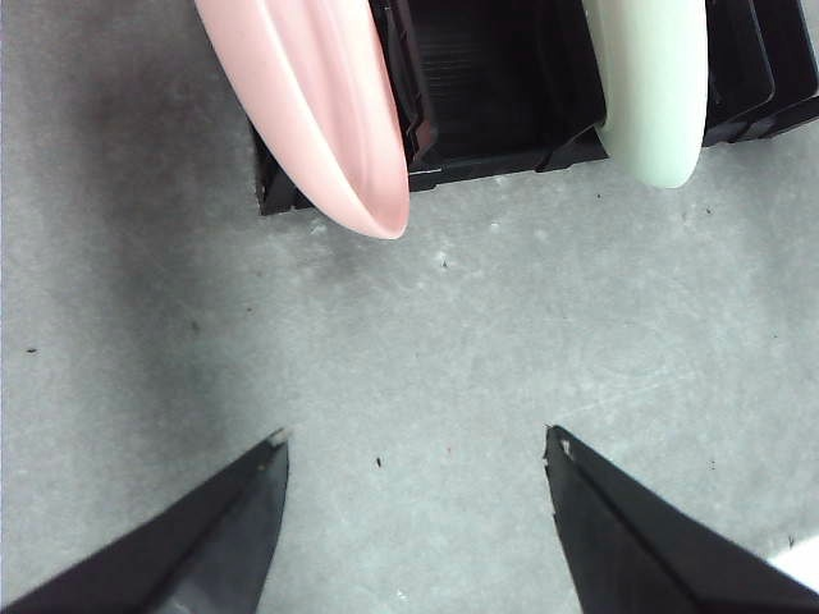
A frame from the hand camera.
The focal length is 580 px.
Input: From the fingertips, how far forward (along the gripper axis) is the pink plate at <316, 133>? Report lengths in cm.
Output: 8.5
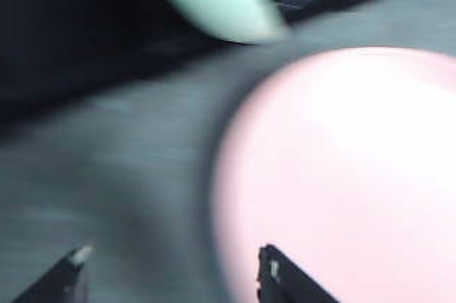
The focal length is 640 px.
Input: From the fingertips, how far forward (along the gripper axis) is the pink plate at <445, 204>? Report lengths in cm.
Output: 17.8
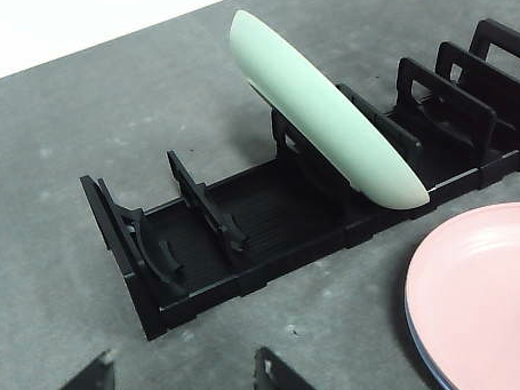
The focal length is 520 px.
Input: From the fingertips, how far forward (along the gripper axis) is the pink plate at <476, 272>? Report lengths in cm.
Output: 24.6
